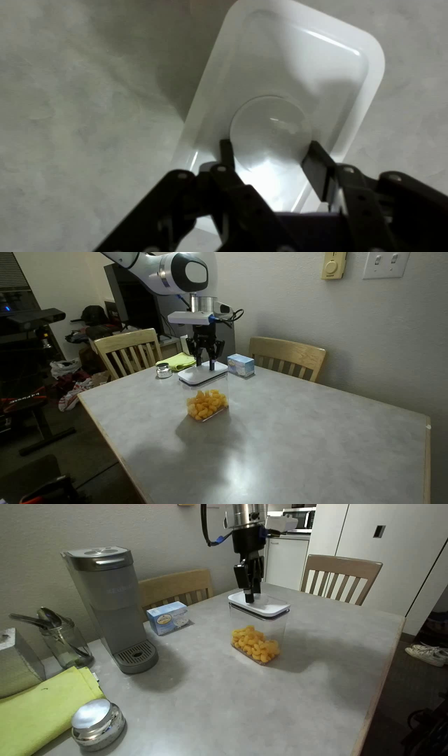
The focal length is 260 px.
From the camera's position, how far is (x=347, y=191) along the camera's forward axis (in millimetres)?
100

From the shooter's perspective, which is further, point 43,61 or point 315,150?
point 43,61

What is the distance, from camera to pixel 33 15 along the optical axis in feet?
1.030

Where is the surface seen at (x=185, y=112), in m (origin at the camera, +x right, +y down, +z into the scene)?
(-0.053, -0.019, 0.340)

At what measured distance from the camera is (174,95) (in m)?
0.335

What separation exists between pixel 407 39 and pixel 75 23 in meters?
0.410

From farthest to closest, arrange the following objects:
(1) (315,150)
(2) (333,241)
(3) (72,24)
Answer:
(3) (72,24)
(1) (315,150)
(2) (333,241)

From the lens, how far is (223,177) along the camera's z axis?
0.117 metres

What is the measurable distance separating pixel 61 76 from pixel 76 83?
0.020 m

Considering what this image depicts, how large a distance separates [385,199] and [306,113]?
0.254ft

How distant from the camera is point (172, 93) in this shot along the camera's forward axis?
0.334 m

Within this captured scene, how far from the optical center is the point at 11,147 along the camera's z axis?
349mm

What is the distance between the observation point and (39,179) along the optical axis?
359 mm

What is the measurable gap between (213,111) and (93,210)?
0.976 ft

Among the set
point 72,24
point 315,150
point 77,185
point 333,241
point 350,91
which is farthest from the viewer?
point 77,185

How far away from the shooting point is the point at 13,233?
1.235 ft

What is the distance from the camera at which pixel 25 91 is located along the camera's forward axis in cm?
33.4

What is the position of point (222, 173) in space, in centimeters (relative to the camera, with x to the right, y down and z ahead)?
(-0.1, 2.2, 12.2)

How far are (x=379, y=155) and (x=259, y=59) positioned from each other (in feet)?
0.900

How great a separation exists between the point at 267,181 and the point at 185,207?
3.42 inches

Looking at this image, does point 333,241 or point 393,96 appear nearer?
point 333,241

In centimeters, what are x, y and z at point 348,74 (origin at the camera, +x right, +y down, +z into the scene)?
(8.3, -3.6, 17.1)

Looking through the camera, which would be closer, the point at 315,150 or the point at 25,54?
the point at 315,150
